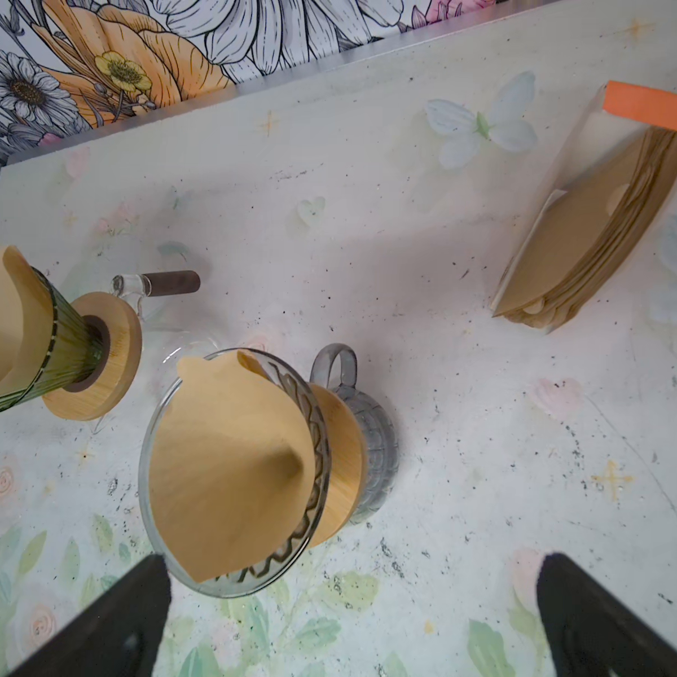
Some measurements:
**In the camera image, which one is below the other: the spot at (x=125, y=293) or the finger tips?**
The finger tips.

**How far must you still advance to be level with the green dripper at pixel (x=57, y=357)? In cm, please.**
16.3 cm.

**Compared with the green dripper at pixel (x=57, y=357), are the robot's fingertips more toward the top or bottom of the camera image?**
Bottom.

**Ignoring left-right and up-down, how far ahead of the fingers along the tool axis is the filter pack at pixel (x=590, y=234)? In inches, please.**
7.6 in.

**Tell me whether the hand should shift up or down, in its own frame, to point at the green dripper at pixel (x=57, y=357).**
Down.

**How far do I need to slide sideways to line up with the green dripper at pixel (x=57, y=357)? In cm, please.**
Left 19.2 cm.

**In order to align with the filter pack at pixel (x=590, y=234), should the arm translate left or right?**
Right.

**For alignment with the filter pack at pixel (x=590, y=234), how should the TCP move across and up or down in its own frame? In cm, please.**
Right 15.8 cm, then up 4.3 cm.

